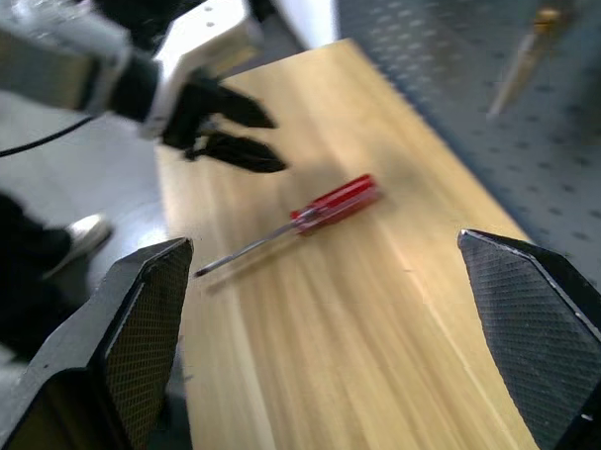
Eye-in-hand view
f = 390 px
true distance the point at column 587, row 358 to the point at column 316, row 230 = 277 mm
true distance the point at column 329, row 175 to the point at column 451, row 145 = 121 mm
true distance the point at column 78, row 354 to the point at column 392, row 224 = 292 mm
